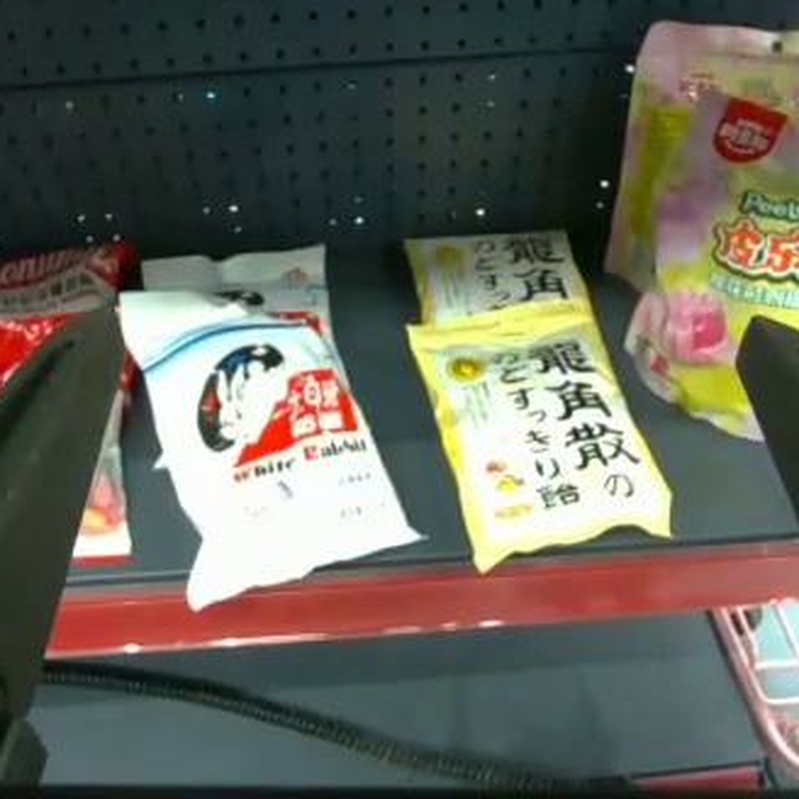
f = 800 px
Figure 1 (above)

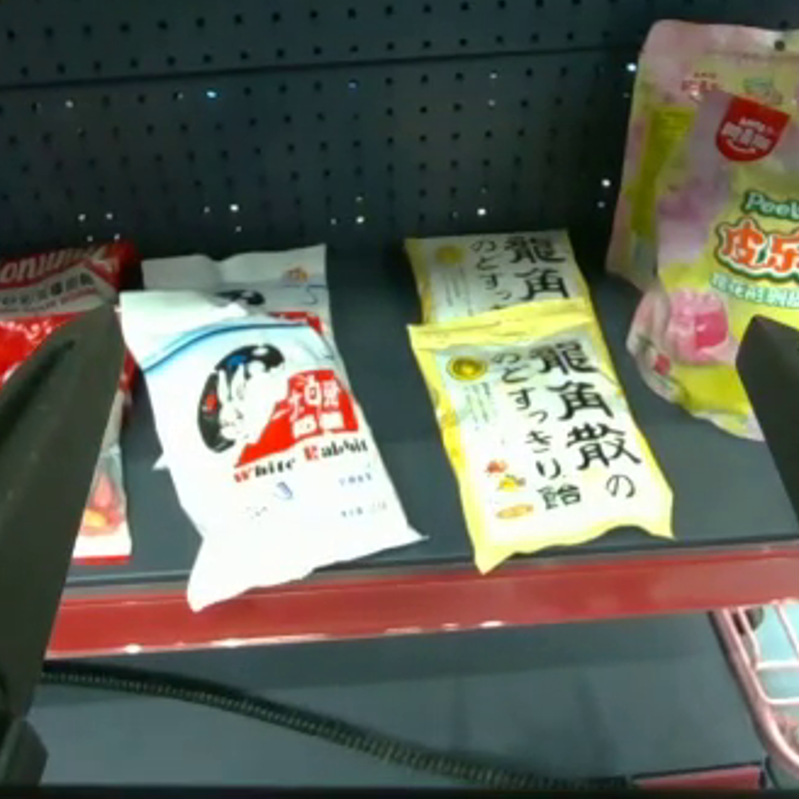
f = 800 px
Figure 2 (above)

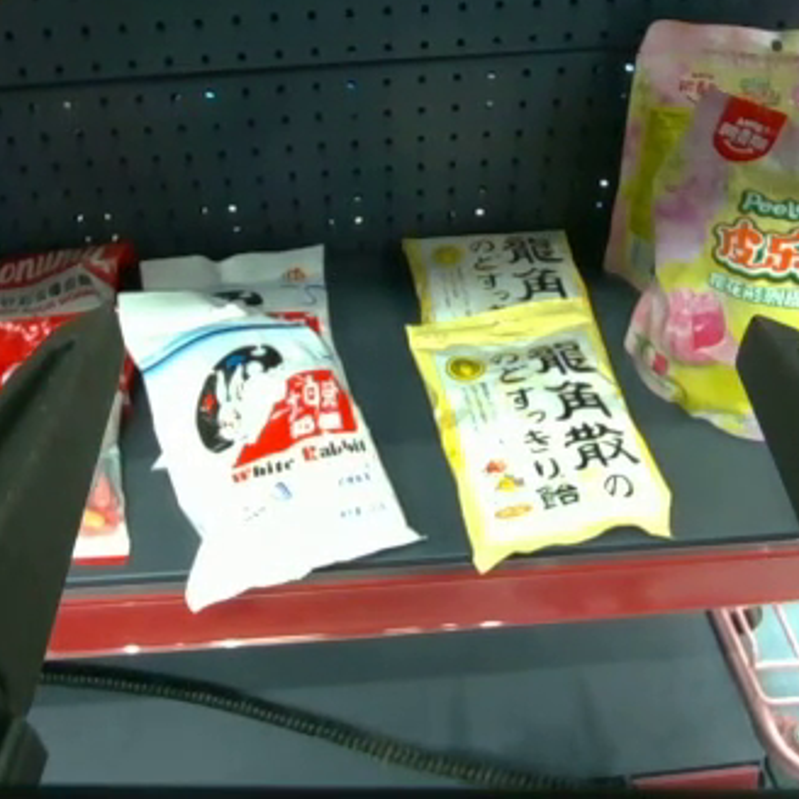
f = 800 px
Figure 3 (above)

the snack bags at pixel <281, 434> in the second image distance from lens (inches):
17.9
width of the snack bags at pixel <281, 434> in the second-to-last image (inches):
4.6
